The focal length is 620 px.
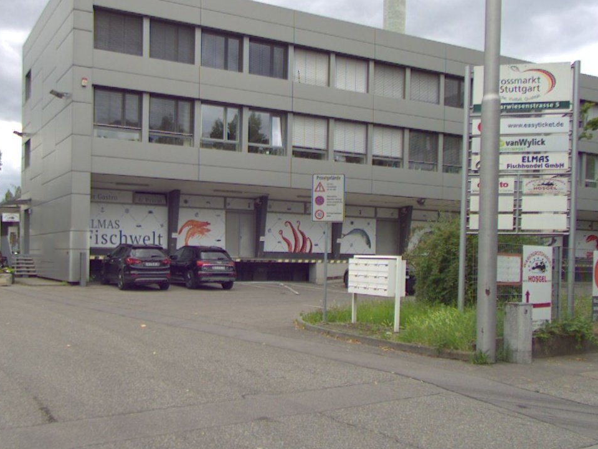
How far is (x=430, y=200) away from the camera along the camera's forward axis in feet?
117

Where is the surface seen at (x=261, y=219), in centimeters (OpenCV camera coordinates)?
(-192, -25, 3173)

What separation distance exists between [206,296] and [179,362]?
11.9 metres

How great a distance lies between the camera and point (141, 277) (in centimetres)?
2166

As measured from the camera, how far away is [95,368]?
7804mm

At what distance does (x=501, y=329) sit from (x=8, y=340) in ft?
26.7

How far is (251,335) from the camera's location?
1131 centimetres

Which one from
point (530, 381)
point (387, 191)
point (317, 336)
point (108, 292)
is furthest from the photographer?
point (387, 191)

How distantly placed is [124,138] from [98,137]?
1166mm

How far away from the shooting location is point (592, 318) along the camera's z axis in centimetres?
1241

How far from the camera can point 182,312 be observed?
14.9 metres

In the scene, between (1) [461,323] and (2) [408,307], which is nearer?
(1) [461,323]

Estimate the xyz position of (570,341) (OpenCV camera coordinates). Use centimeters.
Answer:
(454, 194, 1151)

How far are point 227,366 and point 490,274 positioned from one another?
14.1 ft

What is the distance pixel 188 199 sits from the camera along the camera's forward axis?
29928 millimetres

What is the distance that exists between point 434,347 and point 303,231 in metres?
23.6

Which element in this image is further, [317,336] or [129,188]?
[129,188]

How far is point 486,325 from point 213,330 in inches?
191

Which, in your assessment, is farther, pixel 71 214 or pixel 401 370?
pixel 71 214

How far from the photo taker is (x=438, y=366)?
9.31m

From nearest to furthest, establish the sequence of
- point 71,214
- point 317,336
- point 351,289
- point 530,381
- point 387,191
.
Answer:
1. point 530,381
2. point 317,336
3. point 351,289
4. point 71,214
5. point 387,191

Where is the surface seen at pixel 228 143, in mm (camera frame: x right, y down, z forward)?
(-3797, -4149, 33259)

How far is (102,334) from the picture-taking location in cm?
1074
